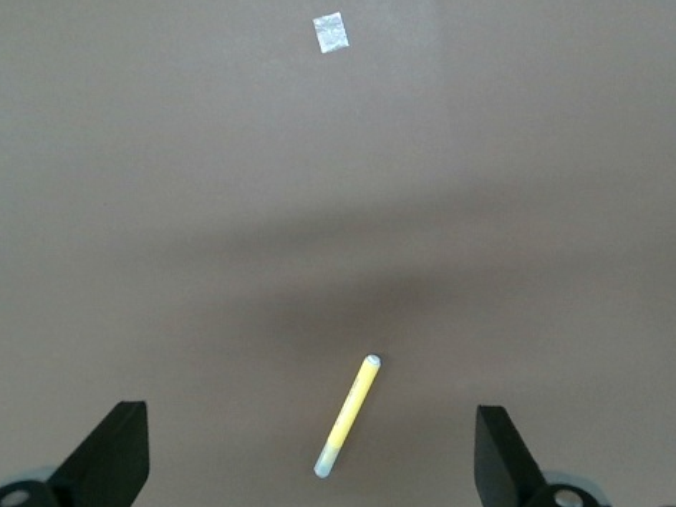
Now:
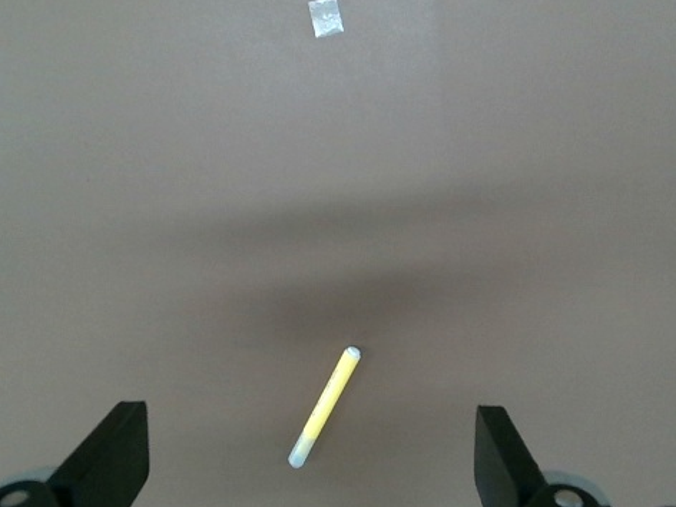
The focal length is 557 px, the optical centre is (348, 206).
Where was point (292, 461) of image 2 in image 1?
[318, 471]
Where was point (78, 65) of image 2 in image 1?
[91, 92]
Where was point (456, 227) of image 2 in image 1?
[468, 231]
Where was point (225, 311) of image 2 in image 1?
[245, 326]
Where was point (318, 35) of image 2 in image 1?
[324, 50]
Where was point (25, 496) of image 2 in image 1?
on the gripper
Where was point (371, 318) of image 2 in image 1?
[389, 326]
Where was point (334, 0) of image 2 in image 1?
[338, 16]
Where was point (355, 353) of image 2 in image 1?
[375, 360]
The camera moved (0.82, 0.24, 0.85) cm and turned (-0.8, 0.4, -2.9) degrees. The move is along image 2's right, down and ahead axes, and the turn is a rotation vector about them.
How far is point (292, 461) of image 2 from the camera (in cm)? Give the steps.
In image 1: (318, 471)
Lens distortion: small
Without the rotation = (318, 471) rotated by (0.8, -0.4, 2.9) degrees = (301, 460)
Disparity in x = 301 - 292 = 9 px, too small to triangulate
Depth by eye: about 52.7 cm
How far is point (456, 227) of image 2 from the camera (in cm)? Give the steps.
In image 1: (468, 231)
Lens distortion: small
Without the rotation = (468, 231) rotated by (0.8, -0.4, 2.9) degrees = (463, 229)
Disparity in x = 463 - 456 = 7 px, too small to triangulate
Depth by eye: about 49.5 cm
